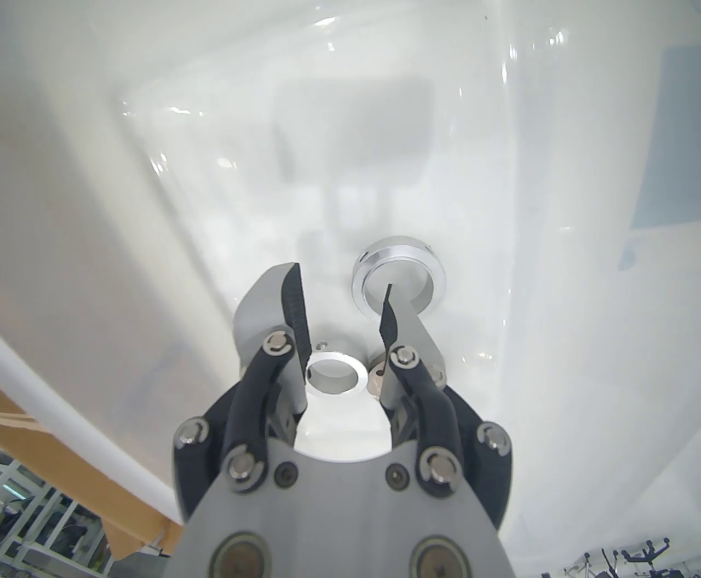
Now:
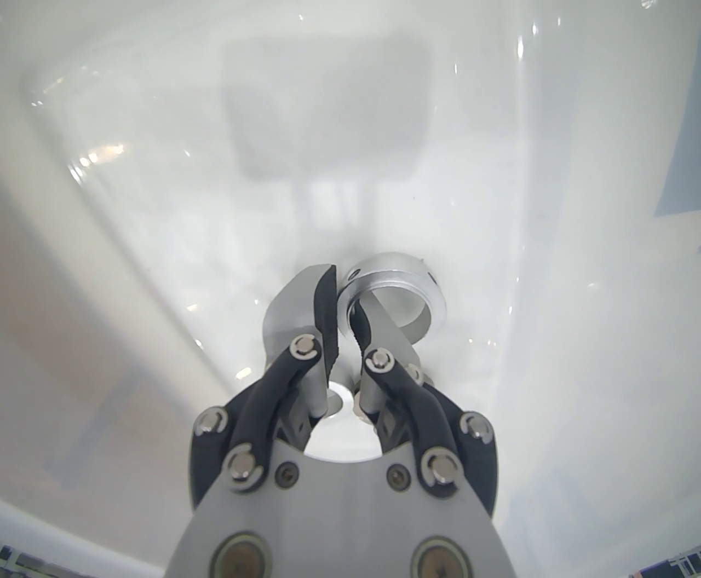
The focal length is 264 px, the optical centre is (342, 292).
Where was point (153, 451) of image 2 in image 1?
[188, 415]
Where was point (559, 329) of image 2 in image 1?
[553, 317]
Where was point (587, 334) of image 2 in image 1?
[579, 323]
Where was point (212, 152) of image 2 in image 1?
[263, 158]
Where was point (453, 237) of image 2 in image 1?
[455, 230]
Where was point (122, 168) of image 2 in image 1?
[191, 169]
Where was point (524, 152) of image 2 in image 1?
[512, 160]
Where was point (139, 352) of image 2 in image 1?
[182, 327]
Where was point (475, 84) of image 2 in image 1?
[470, 107]
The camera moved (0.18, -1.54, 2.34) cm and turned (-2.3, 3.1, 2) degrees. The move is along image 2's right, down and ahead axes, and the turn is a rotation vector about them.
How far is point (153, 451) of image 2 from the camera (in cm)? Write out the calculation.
In image 1: (188, 415)
Lens distortion: too large to triangulate
Depth ≈ 15.8 cm
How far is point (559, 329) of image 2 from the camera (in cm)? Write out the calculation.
In image 1: (553, 317)
Lens distortion: too large to triangulate
Depth ≈ 13.4 cm
